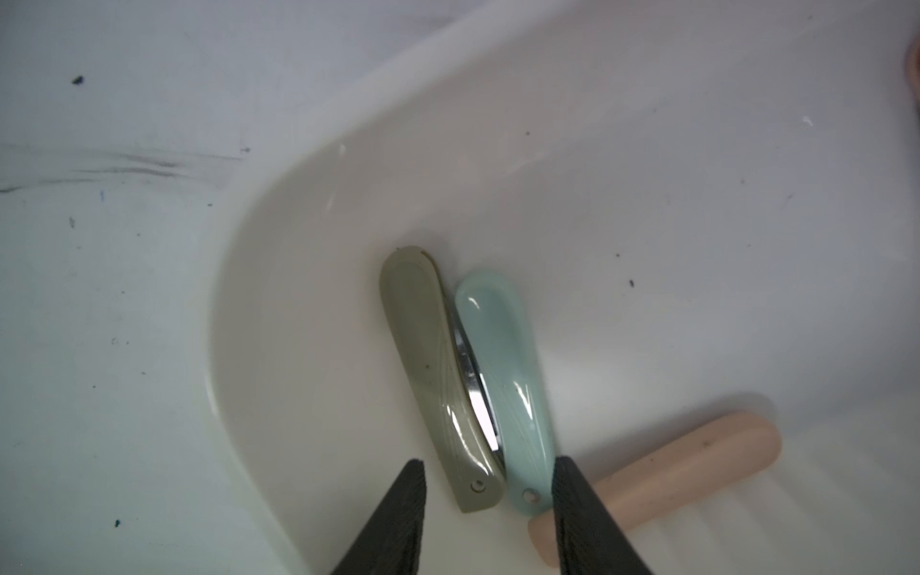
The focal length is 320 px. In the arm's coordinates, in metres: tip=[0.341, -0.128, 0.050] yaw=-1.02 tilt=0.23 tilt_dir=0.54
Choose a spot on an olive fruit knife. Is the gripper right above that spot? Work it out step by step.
Olive fruit knife: pixel (429, 358)
Going straight down, the gripper lands at: (473, 424)
Error right in the picture ~ -0.014 m
Error up in the picture ~ 0.024 m
Picture right, in the arm's axes = (cos(yaw), sin(yaw)) = (cos(-1.02), sin(-1.02)) = (0.523, -0.852)
Picture up, in the arm's axes = (-sin(yaw), cos(yaw)) = (0.852, 0.523)
Move = error right * picture right + error up * picture up = -0.014 * (0.523, -0.852) + 0.024 * (0.852, 0.523) = (0.013, 0.024) m
Goal = tip + move = (0.341, -0.128) + (0.013, 0.024) = (0.354, -0.104) m
Distance to move = sqrt(0.013**2 + 0.024**2) = 0.027 m
Lined up (within 0.02 m)? 0.027 >= 0.02, so no
